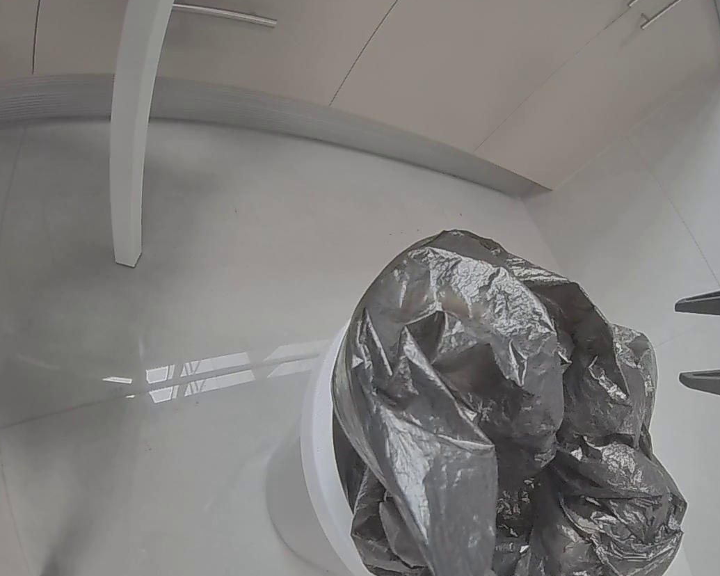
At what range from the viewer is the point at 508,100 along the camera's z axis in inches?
27.90

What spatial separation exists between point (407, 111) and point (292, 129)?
0.22 m

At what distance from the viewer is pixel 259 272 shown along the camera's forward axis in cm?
51.4

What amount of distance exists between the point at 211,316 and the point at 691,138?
1.17 meters

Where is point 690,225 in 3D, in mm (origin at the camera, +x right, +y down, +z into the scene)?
(846, -228, 721)

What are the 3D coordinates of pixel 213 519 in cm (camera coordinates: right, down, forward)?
(-15.9, 21.6, 30.9)

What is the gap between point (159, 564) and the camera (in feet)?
0.86

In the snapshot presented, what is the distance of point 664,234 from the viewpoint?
0.78m

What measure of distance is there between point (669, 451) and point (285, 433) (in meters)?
1.05

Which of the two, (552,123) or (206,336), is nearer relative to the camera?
(206,336)

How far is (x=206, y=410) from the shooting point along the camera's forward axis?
37.6cm

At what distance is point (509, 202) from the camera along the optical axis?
111.0 centimetres

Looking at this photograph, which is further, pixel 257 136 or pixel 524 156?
pixel 524 156

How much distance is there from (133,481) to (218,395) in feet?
0.42

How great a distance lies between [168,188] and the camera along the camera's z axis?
20.48 inches

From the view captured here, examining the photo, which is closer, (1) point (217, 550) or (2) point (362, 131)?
(1) point (217, 550)

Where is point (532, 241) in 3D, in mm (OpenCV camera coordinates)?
(516, -163, 1040)

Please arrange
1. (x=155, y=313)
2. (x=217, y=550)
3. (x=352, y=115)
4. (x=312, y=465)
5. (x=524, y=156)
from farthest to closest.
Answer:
(x=524, y=156), (x=352, y=115), (x=155, y=313), (x=217, y=550), (x=312, y=465)

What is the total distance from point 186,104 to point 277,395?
1.649 feet

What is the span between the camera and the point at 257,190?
599 millimetres

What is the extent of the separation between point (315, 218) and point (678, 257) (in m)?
0.92

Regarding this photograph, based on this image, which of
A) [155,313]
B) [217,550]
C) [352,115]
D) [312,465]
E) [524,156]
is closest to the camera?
[312,465]

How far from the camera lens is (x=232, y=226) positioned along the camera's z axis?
535 millimetres
